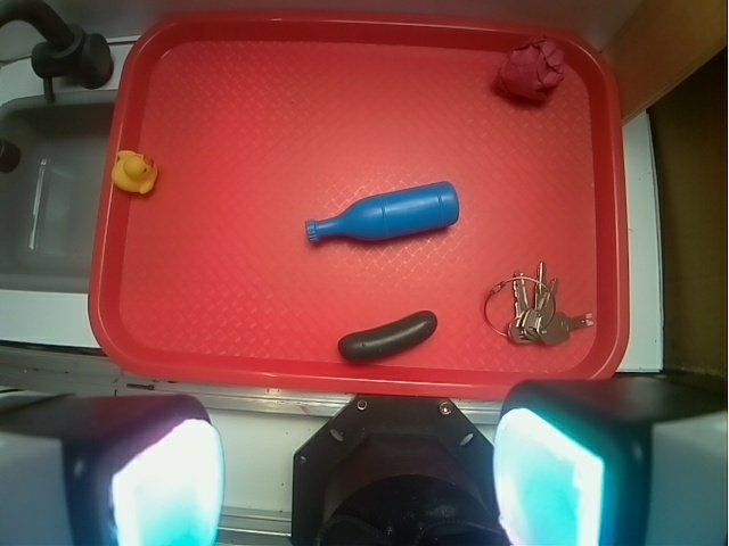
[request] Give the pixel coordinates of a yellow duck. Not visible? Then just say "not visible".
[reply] (134, 172)
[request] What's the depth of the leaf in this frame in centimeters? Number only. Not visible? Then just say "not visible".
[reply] not visible
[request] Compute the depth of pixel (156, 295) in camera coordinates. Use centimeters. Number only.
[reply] 29.3
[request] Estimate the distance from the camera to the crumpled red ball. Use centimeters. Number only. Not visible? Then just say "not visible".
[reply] 27.8
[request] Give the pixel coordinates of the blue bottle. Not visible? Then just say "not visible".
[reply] (385, 214)
